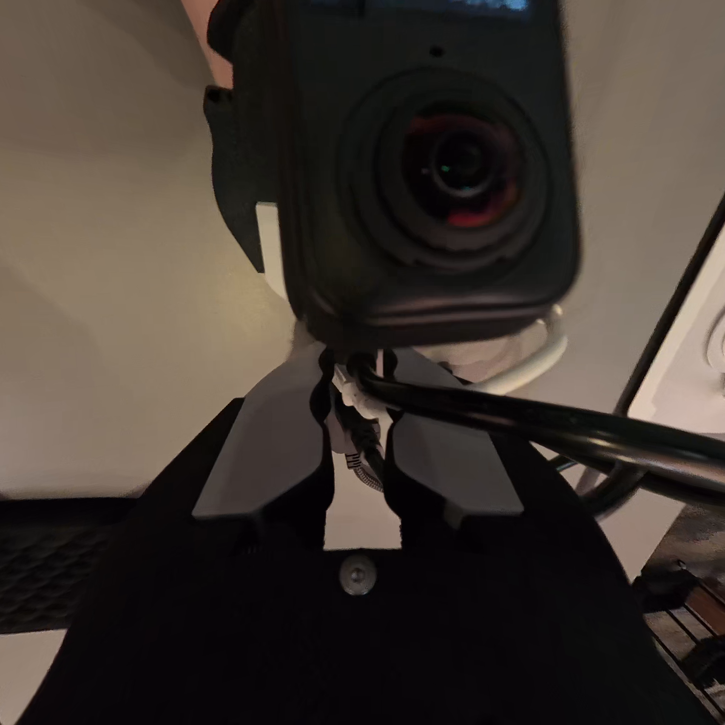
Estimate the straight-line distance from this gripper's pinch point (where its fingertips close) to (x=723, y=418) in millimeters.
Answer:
426

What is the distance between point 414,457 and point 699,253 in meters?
0.328

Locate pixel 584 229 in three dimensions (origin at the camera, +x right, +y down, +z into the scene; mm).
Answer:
(162, -97, 221)

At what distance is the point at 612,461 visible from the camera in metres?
0.060

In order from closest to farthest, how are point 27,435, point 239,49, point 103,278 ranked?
1. point 239,49
2. point 103,278
3. point 27,435

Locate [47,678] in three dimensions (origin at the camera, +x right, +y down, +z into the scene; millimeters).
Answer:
(-44, 45, 43)

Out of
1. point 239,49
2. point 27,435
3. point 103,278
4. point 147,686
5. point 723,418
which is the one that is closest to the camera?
point 147,686

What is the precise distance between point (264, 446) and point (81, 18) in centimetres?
21.8

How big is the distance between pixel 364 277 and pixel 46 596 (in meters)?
0.373

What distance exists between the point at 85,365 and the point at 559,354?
0.278m

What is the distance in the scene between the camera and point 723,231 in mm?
235

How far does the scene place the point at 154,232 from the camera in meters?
0.177

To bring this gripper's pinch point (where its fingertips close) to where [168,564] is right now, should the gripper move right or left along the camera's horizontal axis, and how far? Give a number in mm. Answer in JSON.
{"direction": "left", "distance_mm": 34}

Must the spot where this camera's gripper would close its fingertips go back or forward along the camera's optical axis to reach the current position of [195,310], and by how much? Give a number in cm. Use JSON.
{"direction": "forward", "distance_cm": 5.2}

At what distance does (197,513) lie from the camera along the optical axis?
0.063 m

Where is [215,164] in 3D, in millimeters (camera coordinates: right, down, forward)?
(-51, -68, 105)

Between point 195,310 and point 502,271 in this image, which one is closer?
point 502,271

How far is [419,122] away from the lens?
1.57 inches

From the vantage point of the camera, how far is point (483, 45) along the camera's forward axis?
0.137ft

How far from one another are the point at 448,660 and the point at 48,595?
0.355 metres

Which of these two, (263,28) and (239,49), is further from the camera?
(239,49)

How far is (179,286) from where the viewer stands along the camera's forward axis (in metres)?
0.191

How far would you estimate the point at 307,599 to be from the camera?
47mm

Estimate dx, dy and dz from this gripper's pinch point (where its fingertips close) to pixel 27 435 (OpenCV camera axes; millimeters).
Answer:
(-229, 57, 64)

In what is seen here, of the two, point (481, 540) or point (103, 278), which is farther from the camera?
point (103, 278)

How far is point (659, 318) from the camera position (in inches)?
10.35
